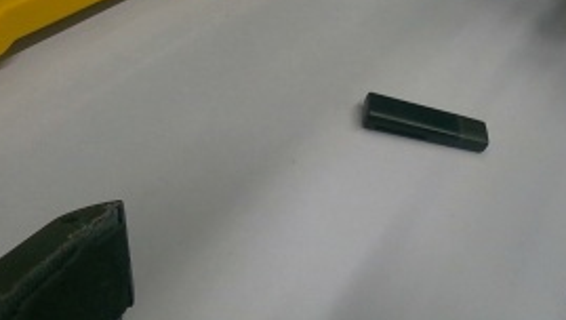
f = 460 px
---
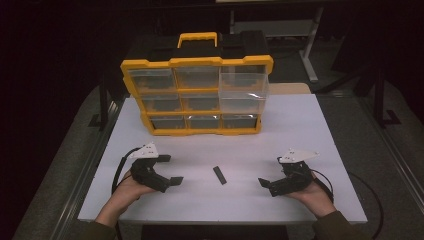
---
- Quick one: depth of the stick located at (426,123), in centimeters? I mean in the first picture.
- 21.0 centimeters
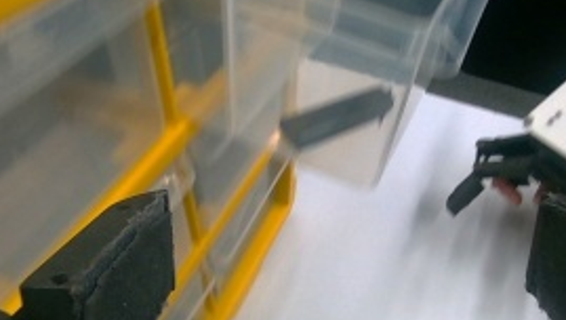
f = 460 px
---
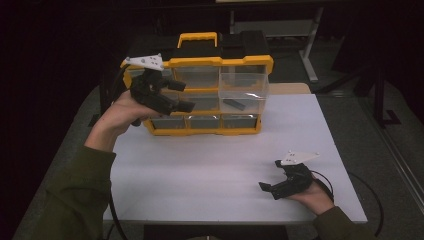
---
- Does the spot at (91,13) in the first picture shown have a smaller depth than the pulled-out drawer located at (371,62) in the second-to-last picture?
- no
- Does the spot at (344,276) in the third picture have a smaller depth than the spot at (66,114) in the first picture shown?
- no
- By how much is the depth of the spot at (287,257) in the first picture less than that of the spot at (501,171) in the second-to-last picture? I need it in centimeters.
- 22.1 centimeters
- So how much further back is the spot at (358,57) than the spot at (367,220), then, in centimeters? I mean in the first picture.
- 6.9 centimeters
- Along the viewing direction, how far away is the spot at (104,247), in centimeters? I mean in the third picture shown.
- 7.5 centimeters
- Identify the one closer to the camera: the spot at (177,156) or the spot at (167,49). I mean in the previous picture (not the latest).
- the spot at (167,49)
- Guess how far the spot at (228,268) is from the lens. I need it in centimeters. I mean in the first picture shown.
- 16.0 centimeters
